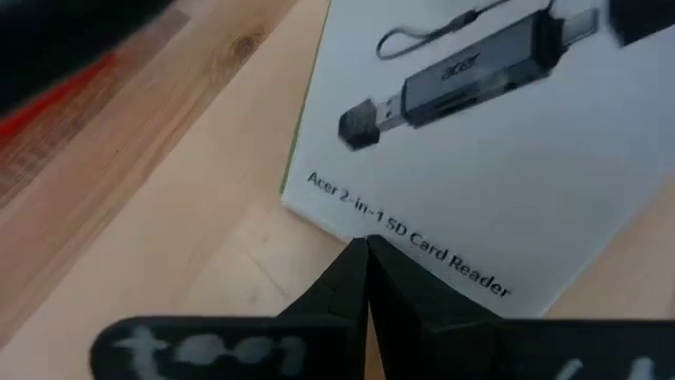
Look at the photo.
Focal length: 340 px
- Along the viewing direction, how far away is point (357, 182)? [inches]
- 4.2 inches
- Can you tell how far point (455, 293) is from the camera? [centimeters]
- 6.8 centimeters
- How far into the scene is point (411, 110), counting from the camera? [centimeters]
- 8.9 centimeters
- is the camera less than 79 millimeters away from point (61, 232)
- No
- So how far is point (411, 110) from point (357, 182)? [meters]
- 0.028 meters
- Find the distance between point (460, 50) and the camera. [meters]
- 0.078 meters
